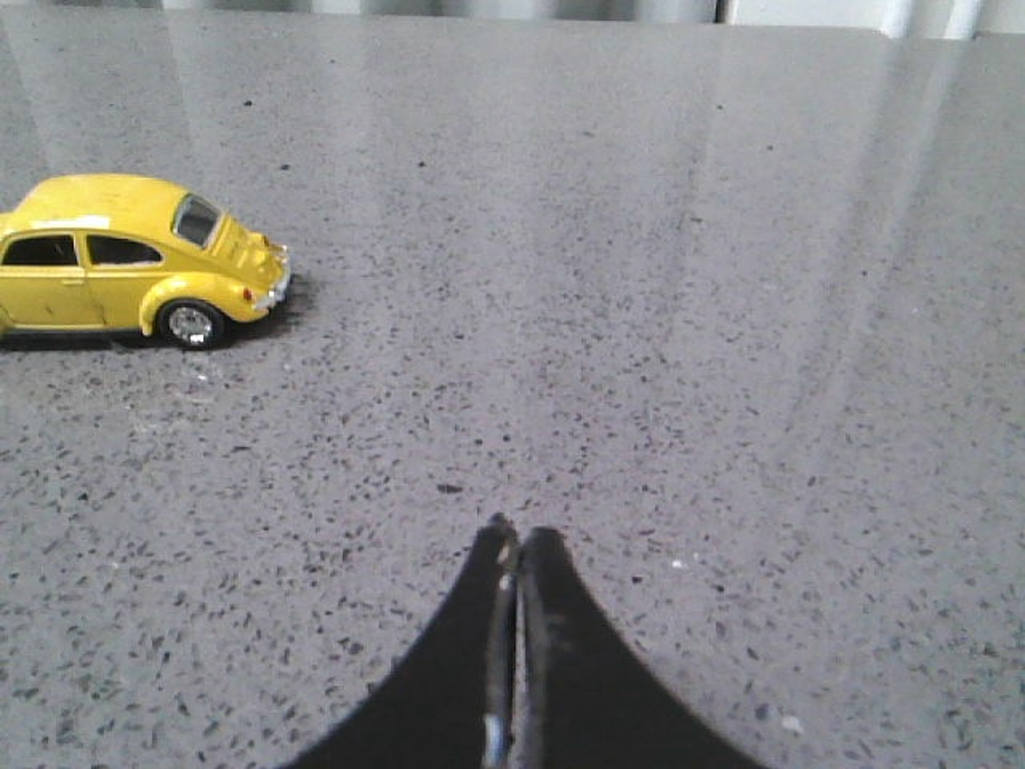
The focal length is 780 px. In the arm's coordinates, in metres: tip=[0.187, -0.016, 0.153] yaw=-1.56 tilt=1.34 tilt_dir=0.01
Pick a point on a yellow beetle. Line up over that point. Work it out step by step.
Yellow beetle: pixel (108, 252)
Where the gripper would land: (521, 745)
Offset right in the picture ≈ -0.115 m
Offset up in the picture ≈ 0.126 m
Picture right, in the arm's axes = (cos(yaw), sin(yaw)) = (cos(-1.56), sin(-1.56)) = (0.011, -1.000)
Picture up, in the arm's axes = (-sin(yaw), cos(yaw)) = (1.000, 0.011)
Move = offset right × picture right + offset up × picture up = -0.115 × (0.011, -1.000) + 0.126 × (1.000, 0.011) = (0.125, 0.116) m
Target = tip + move = (0.187, -0.016) + (0.125, 0.116) = (0.312, 0.100) m
Length of the move = √(0.125² + 0.116²) = 0.171 m
Lined up before moving (within 0.02 m)? 0.171 ≥ 0.02, so no
